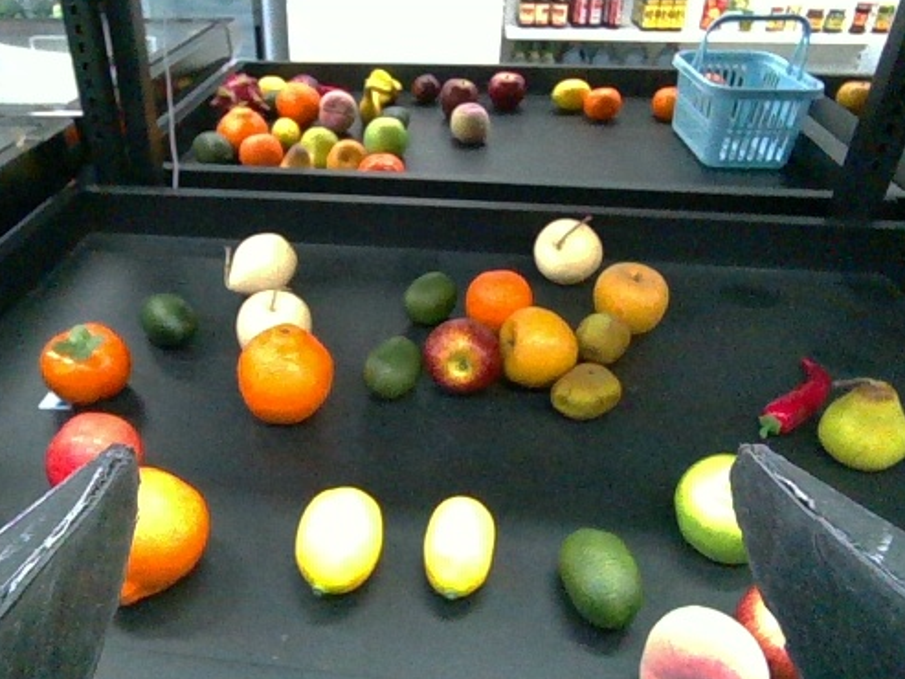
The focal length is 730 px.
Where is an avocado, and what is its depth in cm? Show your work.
Location: (599, 577)
Endpoints: (601, 529), (601, 628)
Size in pixels = 628 - 529 = 99 px
Physical size ≈ 7.0 cm
Depth = focal length × physical size / size in pixels = 730 × 7.0 / 99 = 51.6 cm
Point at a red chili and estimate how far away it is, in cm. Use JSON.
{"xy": [795, 399], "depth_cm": 72.2}
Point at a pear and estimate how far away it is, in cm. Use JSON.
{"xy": [865, 426], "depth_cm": 64.6}
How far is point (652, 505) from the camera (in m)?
0.635
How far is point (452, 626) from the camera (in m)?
0.539
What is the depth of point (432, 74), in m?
1.917
